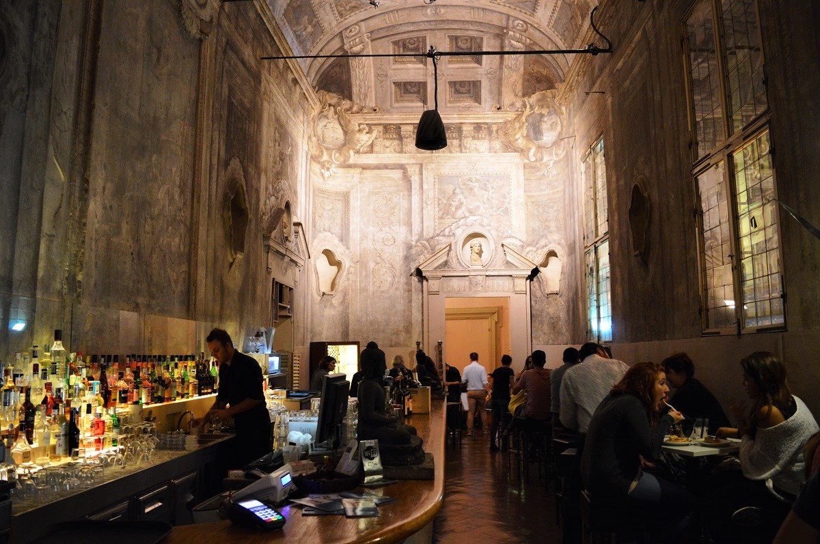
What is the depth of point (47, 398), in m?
4.21
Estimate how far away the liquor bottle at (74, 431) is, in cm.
431.6
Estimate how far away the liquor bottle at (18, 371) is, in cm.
432.0
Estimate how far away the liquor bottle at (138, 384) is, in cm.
576.2
